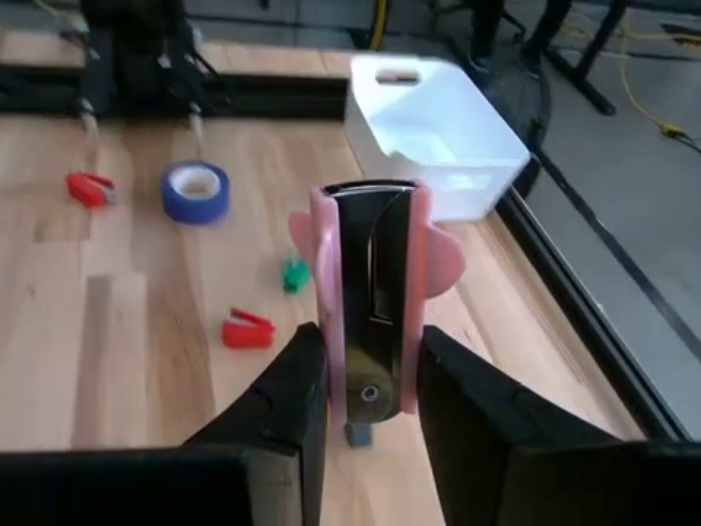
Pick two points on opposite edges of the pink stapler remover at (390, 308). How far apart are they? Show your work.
Real span ≈ 5.1 cm
Edges: (363, 181), (413, 412)
Span in the image = √((413 − 363)² + (412 − 181)²) = 236 px
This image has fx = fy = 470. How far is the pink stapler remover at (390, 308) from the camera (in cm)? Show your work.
Depth = focal length × real span ÷ span in the image = 470 × 5.1 ÷ 236 = 10.2 cm
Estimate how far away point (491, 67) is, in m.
2.769
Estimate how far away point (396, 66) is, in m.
0.550
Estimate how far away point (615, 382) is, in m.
0.388
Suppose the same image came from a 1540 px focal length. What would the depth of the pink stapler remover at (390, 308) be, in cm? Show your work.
Depth = focal length × real span ÷ span in the image = 1540 × 5.1 ÷ 236 = 33.3 cm
